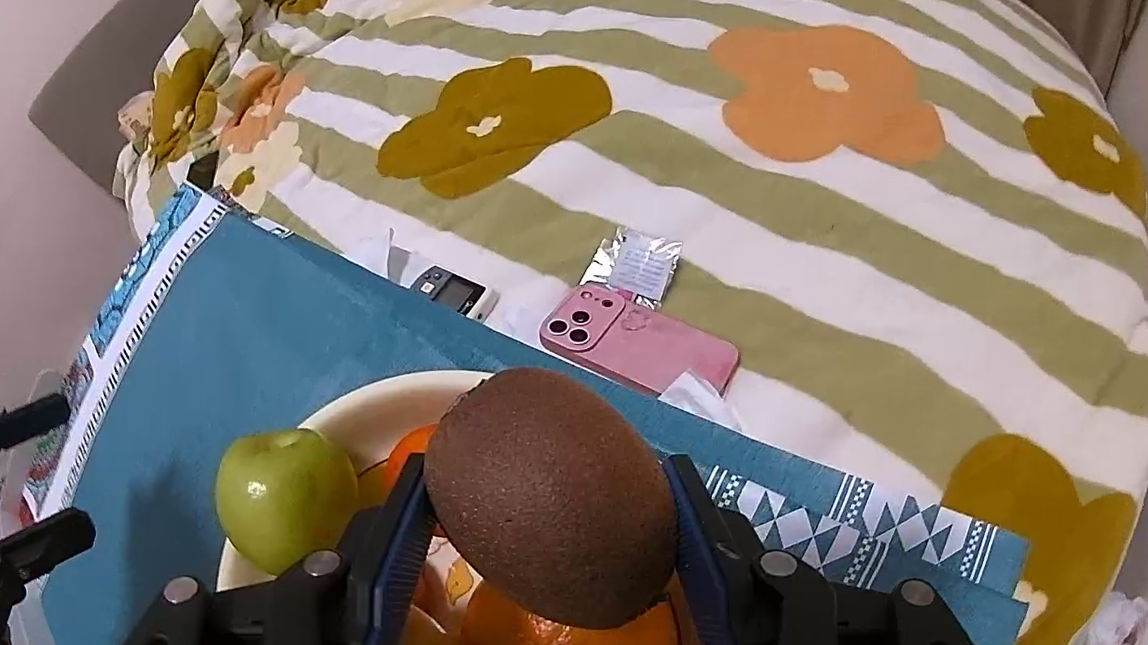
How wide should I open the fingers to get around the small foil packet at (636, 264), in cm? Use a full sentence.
Width-wise, the small foil packet at (636, 264) comes in at 6.8 cm.
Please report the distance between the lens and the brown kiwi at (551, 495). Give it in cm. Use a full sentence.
From where the picture was taken, the brown kiwi at (551, 495) is about 9.2 cm away.
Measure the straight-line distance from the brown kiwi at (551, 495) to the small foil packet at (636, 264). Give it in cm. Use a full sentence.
The actual distance between the brown kiwi at (551, 495) and the small foil packet at (636, 264) is close to 34.4 cm.
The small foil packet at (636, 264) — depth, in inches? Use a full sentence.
Along the camera's viewing axis, the small foil packet at (636, 264) is 16.3 in out.
